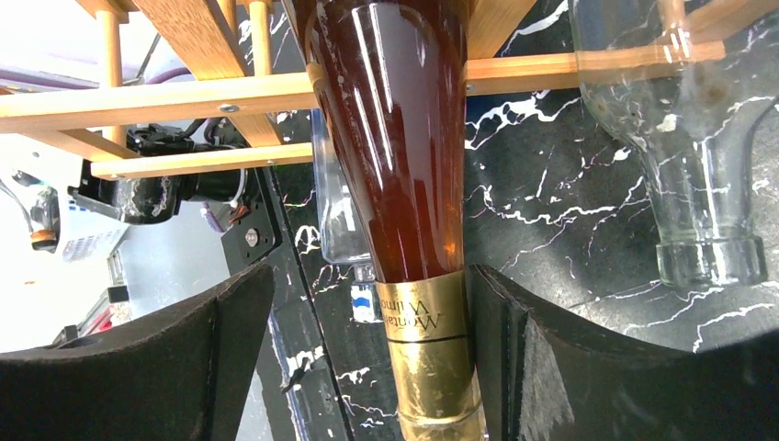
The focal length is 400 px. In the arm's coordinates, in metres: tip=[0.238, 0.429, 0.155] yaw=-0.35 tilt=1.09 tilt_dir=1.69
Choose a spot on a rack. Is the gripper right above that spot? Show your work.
Rack: at (50, 115)
Spot straight below the gripper: (515, 257)
Offset right in the picture ≈ -0.104 m
Offset up in the picture ≈ 0.062 m
Picture right, in the arm's axes = (cos(yaw), sin(yaw)) = (cos(-0.35), sin(-0.35)) = (0.939, -0.343)
Picture up, in the arm's axes = (-sin(yaw), cos(yaw)) = (0.343, 0.939)
Move = offset right × picture right + offset up × picture up = -0.104 × (0.939, -0.343) + 0.062 × (0.343, 0.939) = (-0.076, 0.094) m
Target = tip + move = (0.238, 0.429) + (-0.076, 0.094) = (0.162, 0.523) m
Distance to move = √((-0.076)² + 0.094²) = 0.121 m
Lined up (within 0.02 m)? 0.121 ≥ 0.02, so no
